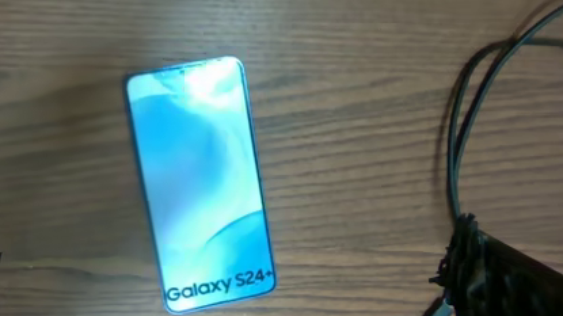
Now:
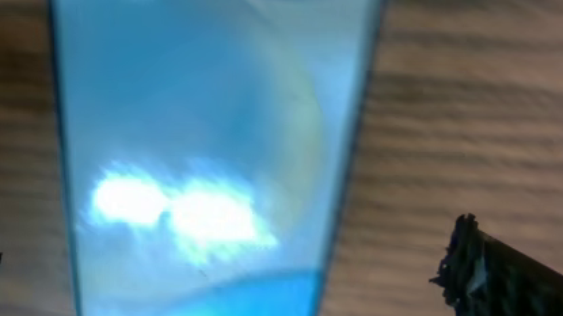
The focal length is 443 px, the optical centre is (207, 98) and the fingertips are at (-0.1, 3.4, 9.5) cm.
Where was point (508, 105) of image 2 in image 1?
[314, 119]
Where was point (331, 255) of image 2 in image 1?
[266, 207]
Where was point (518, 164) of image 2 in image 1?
[331, 143]
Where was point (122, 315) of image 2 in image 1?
[180, 265]
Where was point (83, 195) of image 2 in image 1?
[155, 210]
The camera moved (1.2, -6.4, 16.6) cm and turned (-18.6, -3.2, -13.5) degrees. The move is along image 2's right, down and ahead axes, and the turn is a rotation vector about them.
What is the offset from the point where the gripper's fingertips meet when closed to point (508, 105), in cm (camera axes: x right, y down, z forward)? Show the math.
Match in image 1: (314, 119)
Lens distortion: small
Corrected for the turn = (314, 119) rotated by (18.6, 3.2, 13.5) degrees = (353, 2)
Parallax in x = 353 − 508 = -155 px
Pixels from centre = 353 − 207 = 146 px
Depth = (focal length × move right − pixels from centre × move ahead) ÷ parallax = (443 × 1.2 − 146 × 16.6) ÷ (-155) = (531.6 − 2423.6) ÷ (-155) = -1892 ÷ (-155) = 12.2 cm
Right of the camera = (x − centre x) × depth ÷ focal length = (508 − 207) × 12.2 ÷ 443 = 8.3 cm
Down from the camera = (y − centre y) × depth ÷ focal length = (105 − 98) × 12.2 ÷ 443 = 0.2 cm
Offset = (right, down, depth) − fingertips = (8.3, 0.2, 12.2) − (-0.1, 3.4, 9.5) = (8.4, -3.2, 2.7) cm
Between the fingers? no
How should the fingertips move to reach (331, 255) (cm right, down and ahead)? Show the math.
Match in image 1: (266, 207)
Lens distortion: small
Corrected for the turn = (266, 207) rotated by (18.6, 3.2, 13.5) degrees = (279, 76)
Parallax in y = 76 − 255 = -179 px
Pixels from centre = 76 − 98 = -22 px
Depth = (focal length × move down − pixels from centre × move ahead) ÷ parallax = (443 × (-6.4) − (-22) × 16.6) ÷ (-179) = (-2835.2 − (-365.2)) ÷ (-179) = -2470 ÷ (-179) = 13.8 cm
Right of the camera = (x − centre x) × depth ÷ focal length = (331 − 207) × 13.8 ÷ 443 = 3.9 cm
Down from the camera = (y − centre y) × depth ÷ focal length = (255 − 98) × 13.8 ÷ 443 = 4.9 cm
Offset = (right, down, depth) − fingertips = (3.9, 4.9, 13.8) − (-0.1, 3.4, 9.5) = (4.0, 1.5, 4.3) cm
Between the fingers? no
